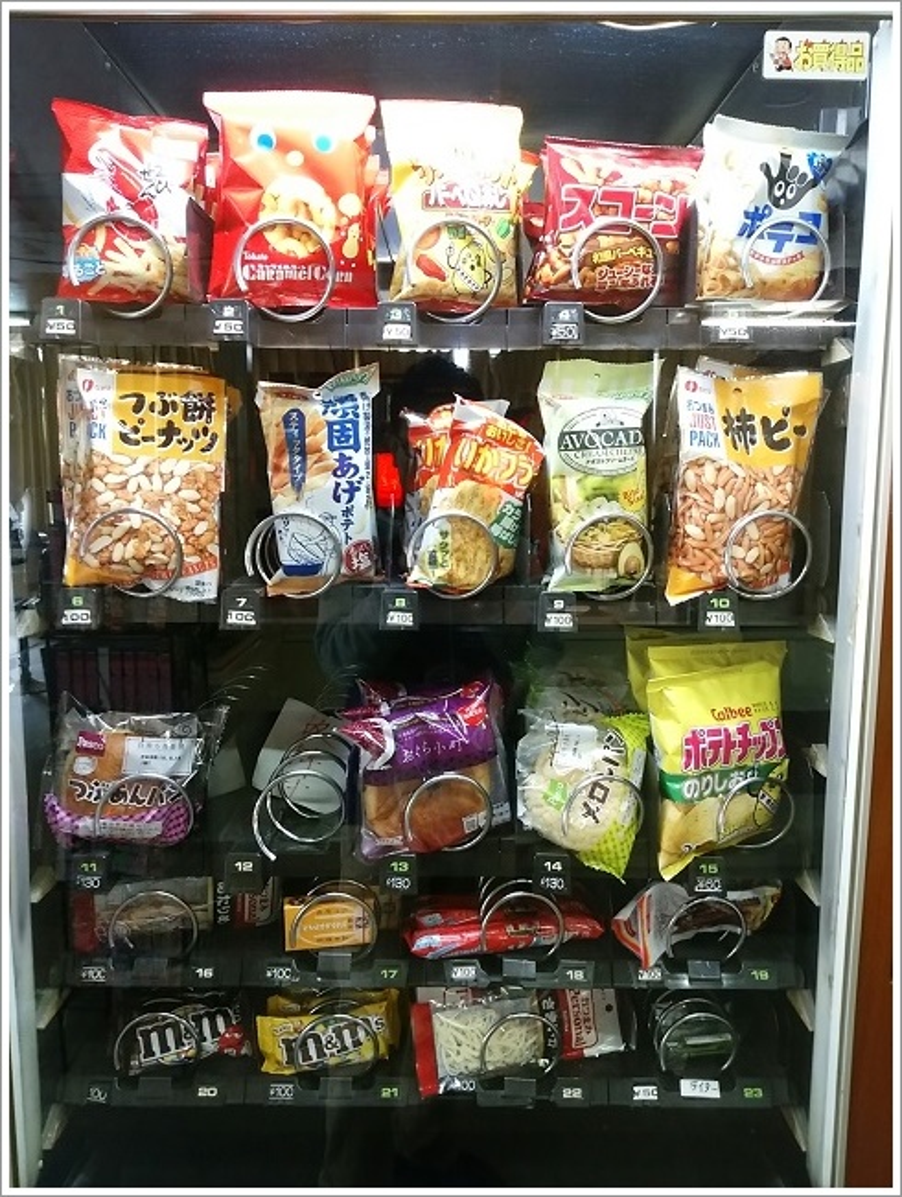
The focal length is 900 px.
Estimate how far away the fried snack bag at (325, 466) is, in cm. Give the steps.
Edges: (292, 384), (305, 596)
Physical span ≈ 17.2 cm
Apparent span = √((305 − 292)² + (596 − 384)²) = 212 px
Distance from the camera = focal length × physical span / apparent span = 900 × 17.2 / 212 = 73.0 cm
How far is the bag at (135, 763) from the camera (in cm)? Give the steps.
Edges: (48, 772), (208, 772)
Physical span ≈ 15.2 cm
Apparent span = 208 − 48 = 160 px
Distance from the camera = focal length × physical span / apparent span = 900 × 15.2 / 160 = 85.5 cm
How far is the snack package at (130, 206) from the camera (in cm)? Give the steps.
Edges: (137, 115), (135, 313)
Physical span ≈ 17.3 cm
Apparent span = √((137 − 135)² + (313 − 115)²) = 198 px
Distance from the camera = focal length × physical span / apparent span = 900 × 17.3 / 198 = 78.6 cm
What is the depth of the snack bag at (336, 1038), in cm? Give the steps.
Edges: (256, 1037), (401, 1026)
Physical span ≈ 14.5 cm
Apparent span = √((401 − 256)² + (1037 − 1026)²) = 145 px
Distance from the camera = focal length × physical span / apparent span = 900 × 14.5 / 145 = 90.0 cm
